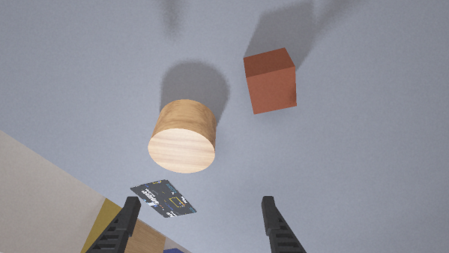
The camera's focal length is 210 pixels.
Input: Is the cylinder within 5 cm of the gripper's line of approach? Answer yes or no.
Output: yes
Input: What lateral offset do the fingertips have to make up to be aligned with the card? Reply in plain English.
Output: Should be 6.5 cm left.
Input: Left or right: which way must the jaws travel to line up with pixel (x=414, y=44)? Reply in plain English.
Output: Right, judging by the image.
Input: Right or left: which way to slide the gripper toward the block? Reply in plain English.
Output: Looks like right.
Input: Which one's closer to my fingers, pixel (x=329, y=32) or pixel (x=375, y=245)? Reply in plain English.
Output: Pixel (x=329, y=32) is the nearer one.
